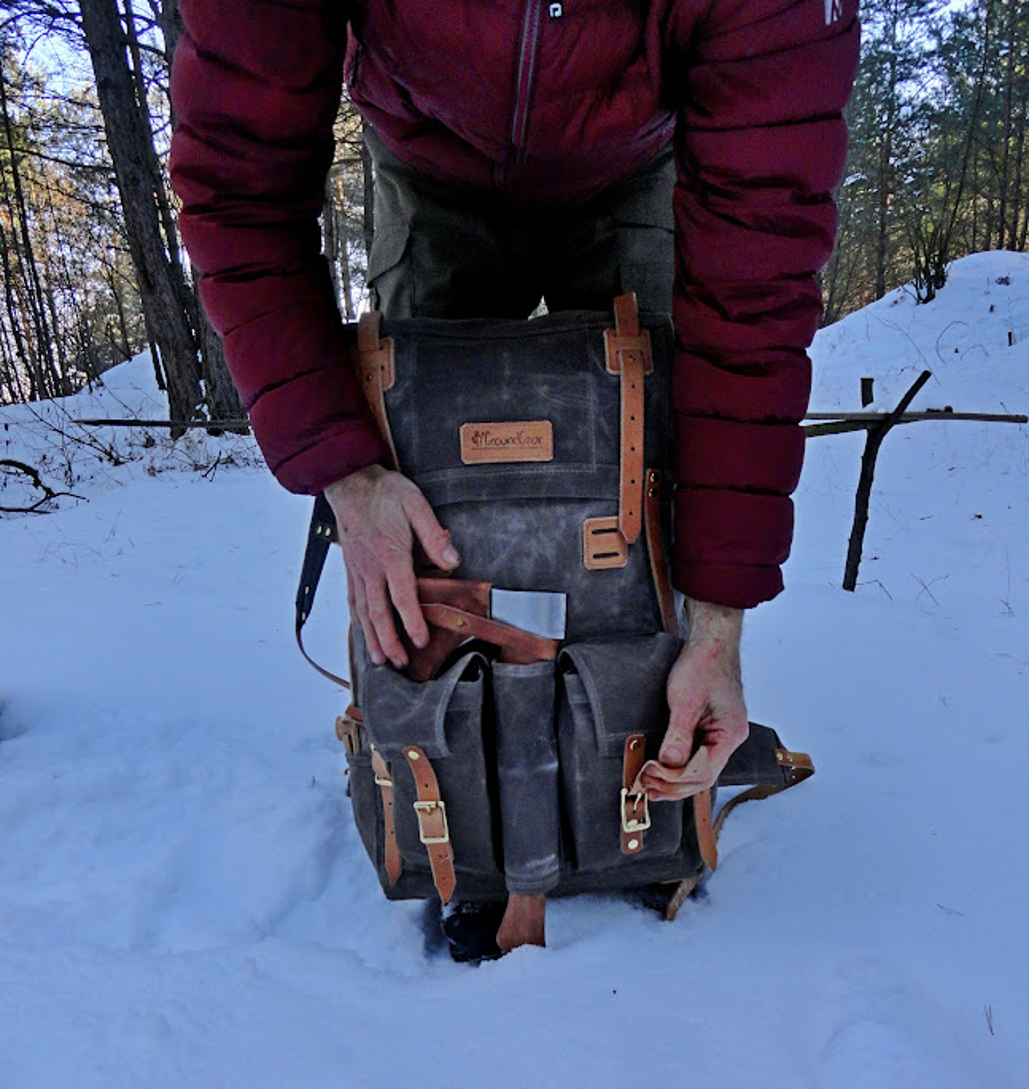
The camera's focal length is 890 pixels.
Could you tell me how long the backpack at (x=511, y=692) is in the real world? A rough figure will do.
about 50 cm
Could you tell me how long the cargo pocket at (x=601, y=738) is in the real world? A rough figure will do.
about 19 cm
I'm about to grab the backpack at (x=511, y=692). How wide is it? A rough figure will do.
about 33 cm
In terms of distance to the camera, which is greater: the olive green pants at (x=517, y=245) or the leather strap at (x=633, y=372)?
the olive green pants
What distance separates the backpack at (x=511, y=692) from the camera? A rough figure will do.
about 76 cm
